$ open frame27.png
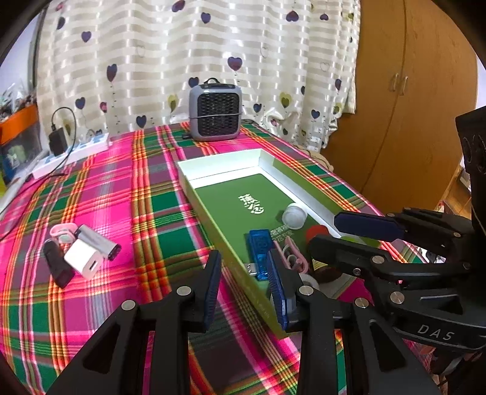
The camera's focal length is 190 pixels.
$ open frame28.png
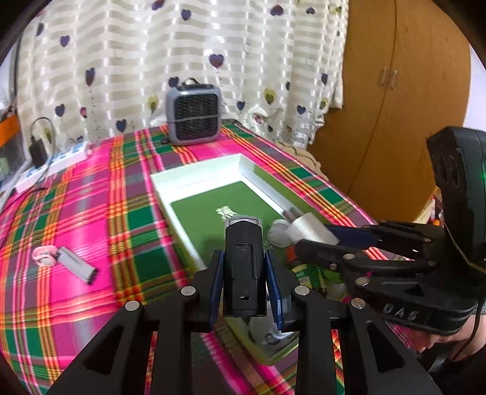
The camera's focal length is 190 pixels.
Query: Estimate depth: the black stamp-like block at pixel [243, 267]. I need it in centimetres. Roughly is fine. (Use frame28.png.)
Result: 11
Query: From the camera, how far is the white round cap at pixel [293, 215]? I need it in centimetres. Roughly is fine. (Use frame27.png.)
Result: 21
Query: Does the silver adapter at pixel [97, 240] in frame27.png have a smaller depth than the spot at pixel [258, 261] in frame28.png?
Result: nope
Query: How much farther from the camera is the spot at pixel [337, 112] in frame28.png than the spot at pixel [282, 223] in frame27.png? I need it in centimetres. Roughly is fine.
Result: 58
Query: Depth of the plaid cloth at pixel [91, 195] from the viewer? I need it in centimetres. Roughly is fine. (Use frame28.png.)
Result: 24
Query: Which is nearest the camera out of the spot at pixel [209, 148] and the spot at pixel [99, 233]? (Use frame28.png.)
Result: spot at pixel [99, 233]
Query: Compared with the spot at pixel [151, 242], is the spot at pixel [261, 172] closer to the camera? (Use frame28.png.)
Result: nope
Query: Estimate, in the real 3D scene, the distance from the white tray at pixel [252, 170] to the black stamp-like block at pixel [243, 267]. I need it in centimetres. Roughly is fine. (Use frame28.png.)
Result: 20
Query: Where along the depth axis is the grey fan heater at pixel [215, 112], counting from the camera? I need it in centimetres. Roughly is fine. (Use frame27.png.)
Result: 36
